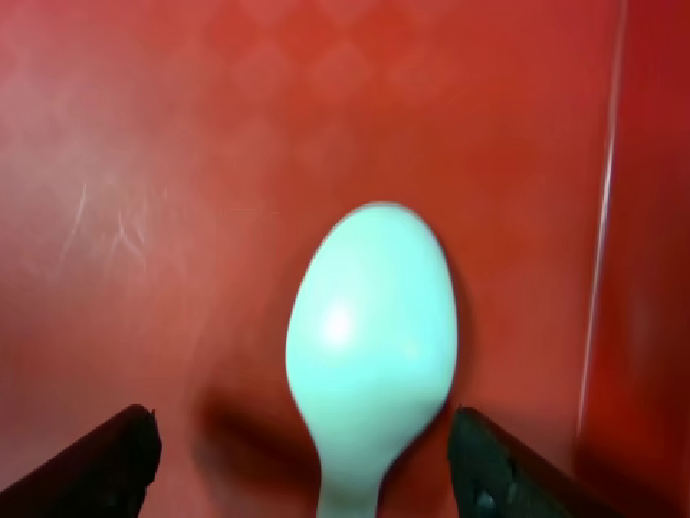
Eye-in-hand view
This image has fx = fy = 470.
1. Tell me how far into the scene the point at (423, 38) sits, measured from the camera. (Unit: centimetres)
10.2 cm
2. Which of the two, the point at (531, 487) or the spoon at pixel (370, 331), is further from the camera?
the spoon at pixel (370, 331)
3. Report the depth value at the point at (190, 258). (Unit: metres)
0.104 m
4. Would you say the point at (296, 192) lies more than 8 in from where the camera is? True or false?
false
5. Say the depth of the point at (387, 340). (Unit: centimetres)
8.6 cm
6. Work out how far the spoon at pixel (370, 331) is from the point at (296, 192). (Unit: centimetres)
3.6 cm
